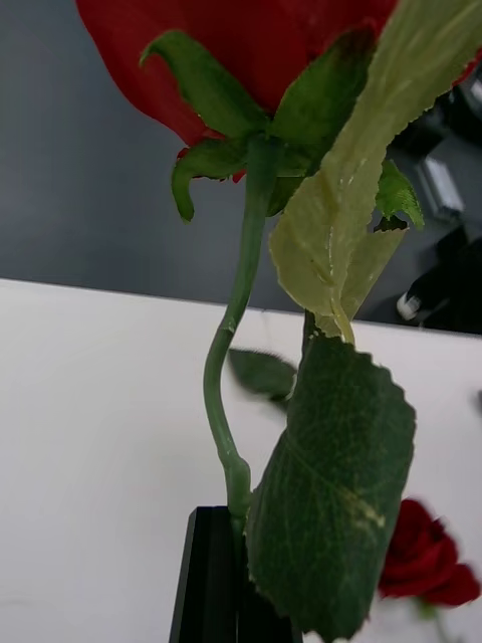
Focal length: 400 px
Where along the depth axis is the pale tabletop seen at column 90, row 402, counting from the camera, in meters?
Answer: 0.311
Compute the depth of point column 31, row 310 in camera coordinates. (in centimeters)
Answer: 32.1
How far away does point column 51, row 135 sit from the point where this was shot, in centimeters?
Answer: 137.3
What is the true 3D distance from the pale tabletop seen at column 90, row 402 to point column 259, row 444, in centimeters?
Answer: 15.2
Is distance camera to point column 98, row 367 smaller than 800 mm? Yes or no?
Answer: Yes
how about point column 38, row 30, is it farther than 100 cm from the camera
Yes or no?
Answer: Yes
